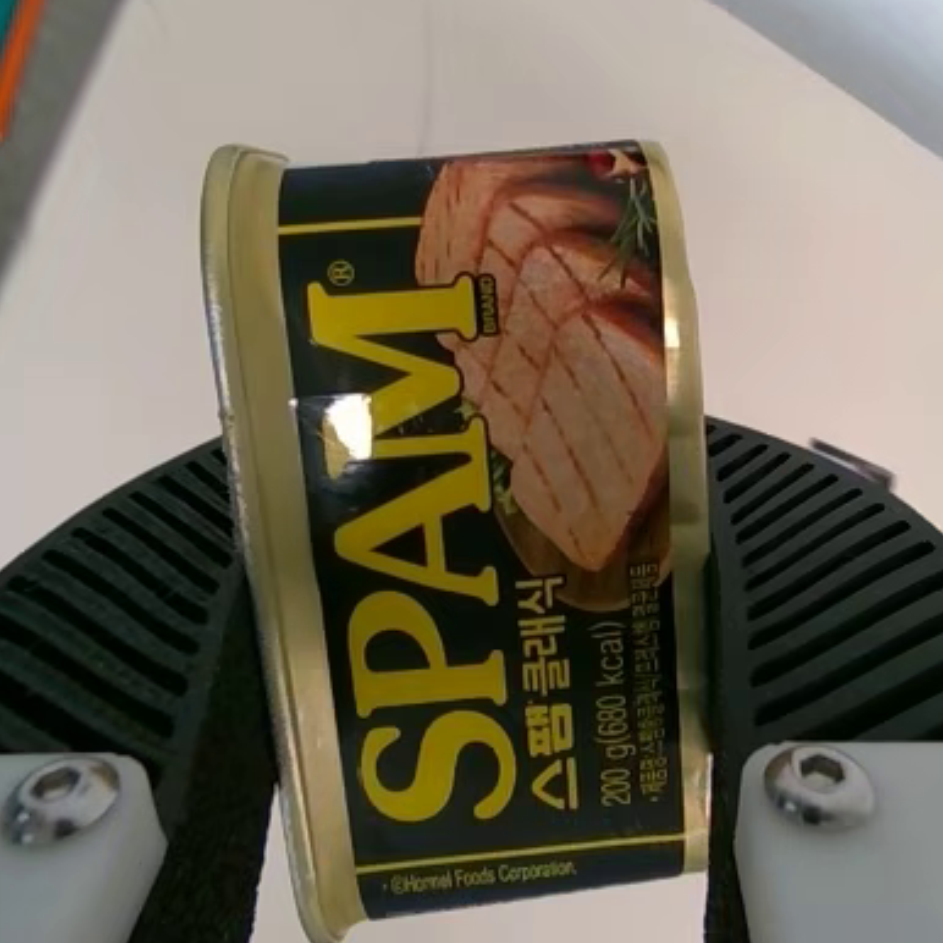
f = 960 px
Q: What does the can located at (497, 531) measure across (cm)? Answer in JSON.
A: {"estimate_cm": 4.7}
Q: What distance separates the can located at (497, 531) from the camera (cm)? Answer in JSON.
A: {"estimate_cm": 9.5}
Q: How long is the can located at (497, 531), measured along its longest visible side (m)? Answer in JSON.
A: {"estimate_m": 0.078}
